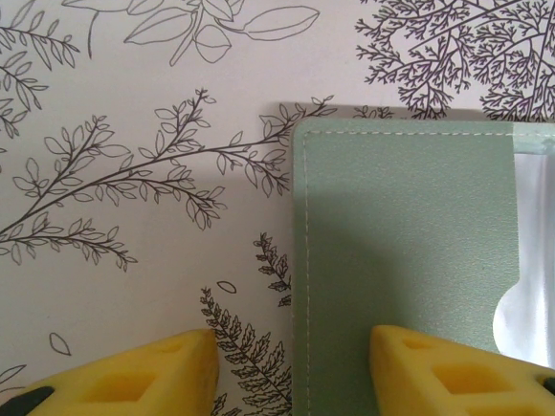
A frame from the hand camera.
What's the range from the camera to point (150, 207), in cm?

Approx. 9.5 cm.

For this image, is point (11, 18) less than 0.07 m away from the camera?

No.

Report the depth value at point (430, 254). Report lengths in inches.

Approx. 3.7 in.

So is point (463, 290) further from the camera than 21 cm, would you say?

No.

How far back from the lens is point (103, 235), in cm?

Approx. 9.4 cm.

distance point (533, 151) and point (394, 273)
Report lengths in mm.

Approx. 54 mm.

